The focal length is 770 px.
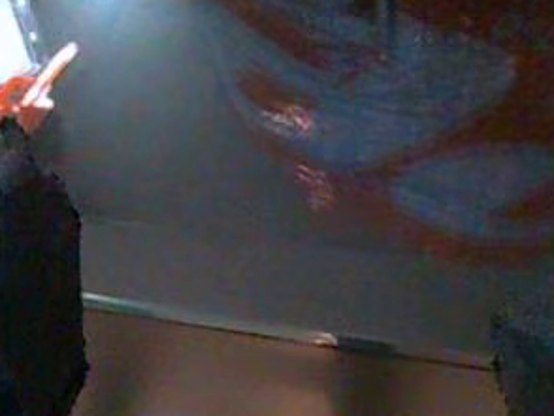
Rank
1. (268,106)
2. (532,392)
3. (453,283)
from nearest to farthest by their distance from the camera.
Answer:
(532,392)
(453,283)
(268,106)

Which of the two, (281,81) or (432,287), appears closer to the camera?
(432,287)

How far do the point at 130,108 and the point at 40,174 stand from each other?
231mm

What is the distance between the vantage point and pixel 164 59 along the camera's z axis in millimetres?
328

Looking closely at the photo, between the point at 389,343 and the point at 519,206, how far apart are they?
0.07 metres

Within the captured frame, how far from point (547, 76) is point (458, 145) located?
1.89 inches

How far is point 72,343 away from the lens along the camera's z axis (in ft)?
0.29

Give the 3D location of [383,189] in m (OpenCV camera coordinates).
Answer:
(0.039, -0.007, 0.282)

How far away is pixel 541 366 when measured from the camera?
0.09 m

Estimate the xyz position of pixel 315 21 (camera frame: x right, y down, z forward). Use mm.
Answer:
(16, -80, 331)

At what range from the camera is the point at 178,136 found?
0.30 m

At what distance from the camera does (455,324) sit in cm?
25.1

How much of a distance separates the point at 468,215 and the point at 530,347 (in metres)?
0.19

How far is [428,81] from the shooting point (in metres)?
0.31

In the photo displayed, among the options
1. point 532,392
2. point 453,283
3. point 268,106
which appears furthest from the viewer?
point 268,106

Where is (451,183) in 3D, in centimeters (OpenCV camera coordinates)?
(6.3, -0.9, 28.1)

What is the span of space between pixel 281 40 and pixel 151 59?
0.187 feet

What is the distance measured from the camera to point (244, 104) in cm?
31.1

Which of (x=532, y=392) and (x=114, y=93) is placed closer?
(x=532, y=392)

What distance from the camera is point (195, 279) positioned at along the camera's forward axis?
0.27 metres

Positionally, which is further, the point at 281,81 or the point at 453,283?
the point at 281,81

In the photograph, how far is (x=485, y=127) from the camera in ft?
0.96

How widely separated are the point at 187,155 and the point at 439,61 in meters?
0.11
